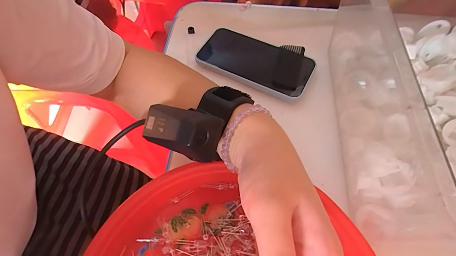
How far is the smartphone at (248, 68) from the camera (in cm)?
32.8
